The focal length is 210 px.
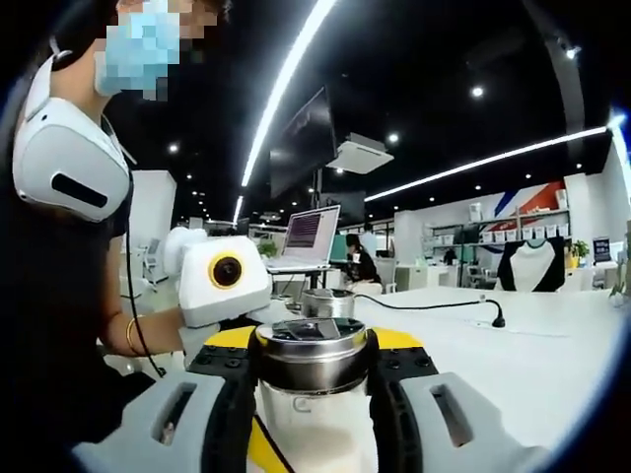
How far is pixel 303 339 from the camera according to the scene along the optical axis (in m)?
0.085

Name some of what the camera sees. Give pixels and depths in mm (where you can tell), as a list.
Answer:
- laptop (306,232): 956 mm
- bottle (311,355): 80 mm
- jar (328,304): 186 mm
- black cable (434,307)

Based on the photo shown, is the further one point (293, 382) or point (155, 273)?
point (155, 273)

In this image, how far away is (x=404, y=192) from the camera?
517.7 cm

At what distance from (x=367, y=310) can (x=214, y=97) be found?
3044 mm

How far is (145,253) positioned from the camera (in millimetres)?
2191

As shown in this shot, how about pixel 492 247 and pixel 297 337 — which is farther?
pixel 492 247

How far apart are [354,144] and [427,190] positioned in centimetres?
322.5

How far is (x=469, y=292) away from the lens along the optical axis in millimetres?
759

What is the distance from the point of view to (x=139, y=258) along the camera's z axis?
6.634 feet

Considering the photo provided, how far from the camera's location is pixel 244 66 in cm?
170.0

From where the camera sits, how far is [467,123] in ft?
7.233

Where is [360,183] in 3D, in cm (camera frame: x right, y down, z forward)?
(117.8, -129.8, 496.9)

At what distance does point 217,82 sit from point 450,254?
18.903ft

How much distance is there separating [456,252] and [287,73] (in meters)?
4.982

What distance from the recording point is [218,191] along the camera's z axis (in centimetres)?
528.8

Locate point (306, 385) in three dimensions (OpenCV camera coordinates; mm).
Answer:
(-3, 68, 78)

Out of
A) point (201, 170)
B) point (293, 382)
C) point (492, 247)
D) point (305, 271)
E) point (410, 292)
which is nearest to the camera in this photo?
point (293, 382)
